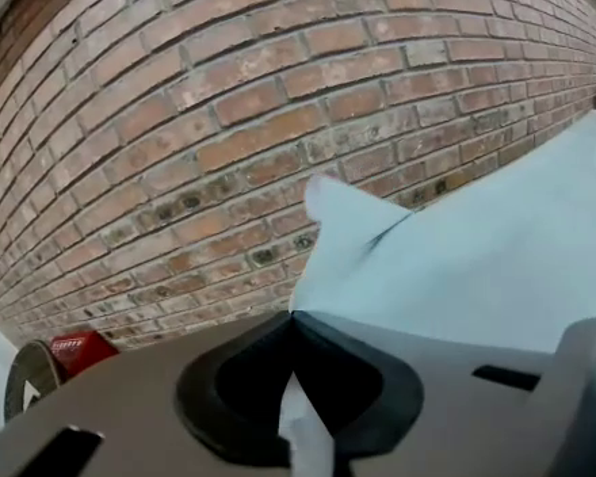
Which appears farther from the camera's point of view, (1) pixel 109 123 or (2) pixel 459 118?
(2) pixel 459 118

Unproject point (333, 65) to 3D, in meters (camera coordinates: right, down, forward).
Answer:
(0.064, -0.290, 0.272)

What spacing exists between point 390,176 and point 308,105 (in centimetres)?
22.8

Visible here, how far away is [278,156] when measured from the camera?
34.4cm

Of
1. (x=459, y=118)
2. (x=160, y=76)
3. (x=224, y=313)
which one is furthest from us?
(x=224, y=313)

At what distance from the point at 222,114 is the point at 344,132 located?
0.716ft

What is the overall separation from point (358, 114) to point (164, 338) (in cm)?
82.2

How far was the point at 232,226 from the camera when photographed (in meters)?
0.404

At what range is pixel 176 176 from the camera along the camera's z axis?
330 mm

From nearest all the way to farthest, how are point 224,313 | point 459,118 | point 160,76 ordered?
point 160,76, point 459,118, point 224,313

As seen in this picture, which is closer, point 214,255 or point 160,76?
point 160,76

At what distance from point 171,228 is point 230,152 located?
0.668ft

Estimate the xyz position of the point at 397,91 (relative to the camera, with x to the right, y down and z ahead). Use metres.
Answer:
(0.193, -0.274, 0.308)

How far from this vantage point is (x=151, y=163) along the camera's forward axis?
12.09 inches

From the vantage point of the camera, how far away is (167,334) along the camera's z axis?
56.5cm

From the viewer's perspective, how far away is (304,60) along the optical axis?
0.262 m

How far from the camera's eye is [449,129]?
1.188 ft

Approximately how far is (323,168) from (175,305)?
1.683 feet

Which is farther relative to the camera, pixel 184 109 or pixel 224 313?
pixel 224 313

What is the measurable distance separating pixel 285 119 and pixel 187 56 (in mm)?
198

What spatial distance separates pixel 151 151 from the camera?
29.6 centimetres

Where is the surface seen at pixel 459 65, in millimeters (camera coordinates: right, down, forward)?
(361, -363, 285)

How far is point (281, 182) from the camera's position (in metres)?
0.370
